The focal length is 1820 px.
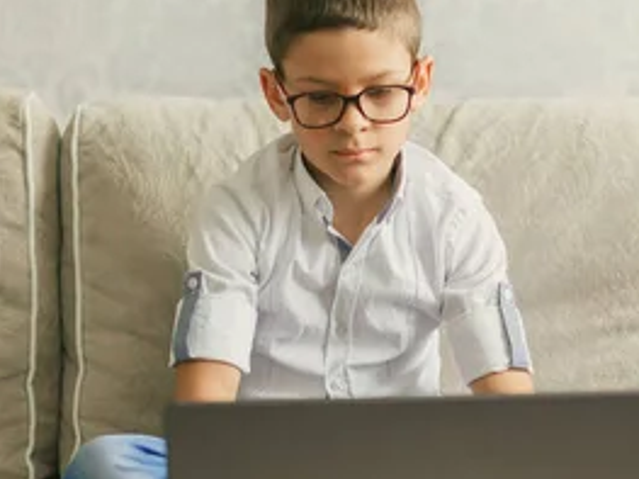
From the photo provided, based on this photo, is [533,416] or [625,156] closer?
[533,416]

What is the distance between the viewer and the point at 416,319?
196cm

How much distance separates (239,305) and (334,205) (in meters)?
0.15

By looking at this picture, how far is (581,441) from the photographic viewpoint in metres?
1.43

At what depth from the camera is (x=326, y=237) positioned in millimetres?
1945

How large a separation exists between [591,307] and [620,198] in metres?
0.13

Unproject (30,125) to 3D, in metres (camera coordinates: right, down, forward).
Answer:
(-0.34, -0.14, 2.14)

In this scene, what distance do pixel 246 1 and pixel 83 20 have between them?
0.22m

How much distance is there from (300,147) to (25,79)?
601mm

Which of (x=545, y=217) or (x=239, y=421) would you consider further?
(x=545, y=217)

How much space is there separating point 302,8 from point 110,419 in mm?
542

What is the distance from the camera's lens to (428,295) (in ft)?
6.39

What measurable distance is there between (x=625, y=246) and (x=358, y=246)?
326mm

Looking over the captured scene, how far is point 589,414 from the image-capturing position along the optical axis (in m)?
1.42

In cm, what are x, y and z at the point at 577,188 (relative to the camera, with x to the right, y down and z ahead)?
(29, -6, 208)

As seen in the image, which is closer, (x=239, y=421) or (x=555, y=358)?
(x=239, y=421)

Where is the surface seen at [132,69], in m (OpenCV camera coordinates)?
(-0.25, -0.22, 2.40)

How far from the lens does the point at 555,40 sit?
2.39 m

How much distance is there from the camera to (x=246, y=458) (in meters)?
1.41

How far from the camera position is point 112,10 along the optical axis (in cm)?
238

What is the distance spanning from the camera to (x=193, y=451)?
1402mm
